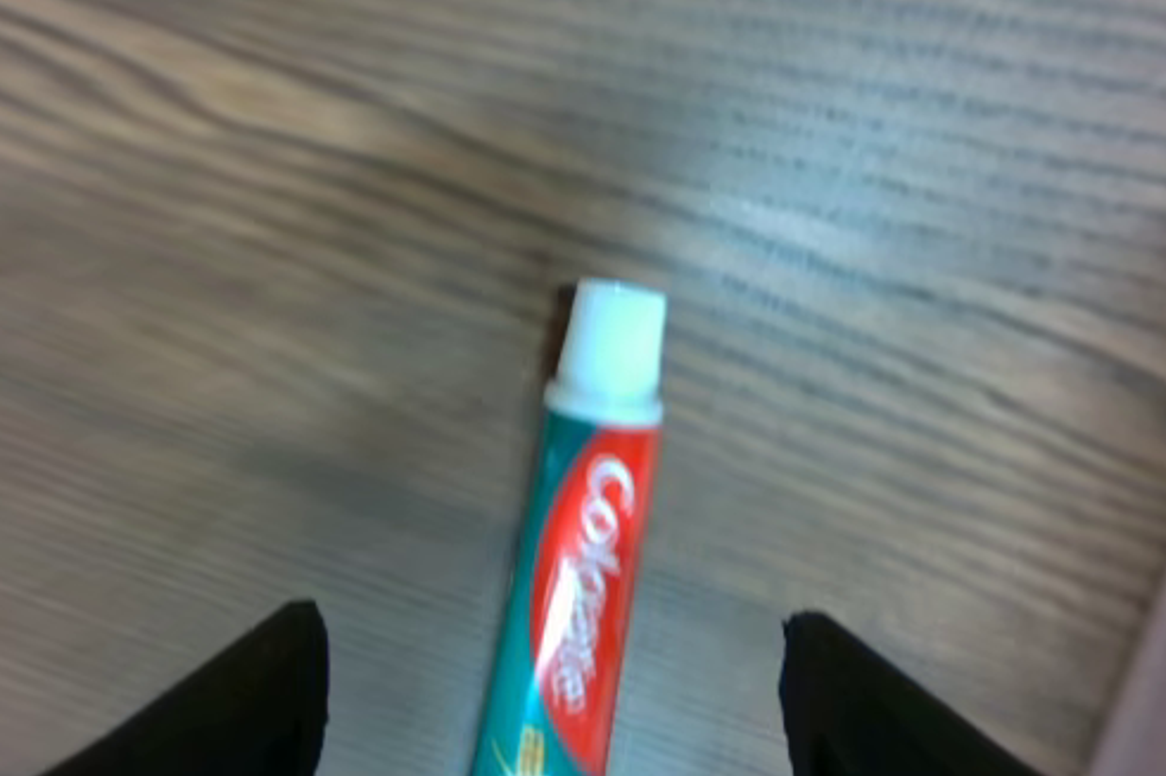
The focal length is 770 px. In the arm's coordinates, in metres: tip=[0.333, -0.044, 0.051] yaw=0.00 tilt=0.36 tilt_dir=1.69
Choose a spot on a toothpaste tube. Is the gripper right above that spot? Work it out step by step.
Toothpaste tube: at (545, 732)
Where the gripper would land: (567, 528)
Offset right in the picture ≈ -0.003 m
Offset up in the picture ≈ -0.038 m
Picture right, in the arm's axes = (cos(yaw), sin(yaw)) = (cos(0.00), sin(0.00)) = (1.000, 0.000)
Picture up, in the arm's axes = (-sin(yaw), cos(yaw)) = (0.000, 1.000)
Move = offset right * picture right + offset up * picture up = -0.003 * (1.000, 0.000) + (-0.038) * (0.000, 1.000) = (-0.003, -0.038) m
Target = tip + move = (0.333, -0.044) + (-0.003, -0.038) = (0.330, -0.082) m
Length of the move = sqrt((-0.003)^2 + (-0.038)^2) = 0.038 m
Lined up (within 0.02 m)? 0.038 >= 0.02, so no
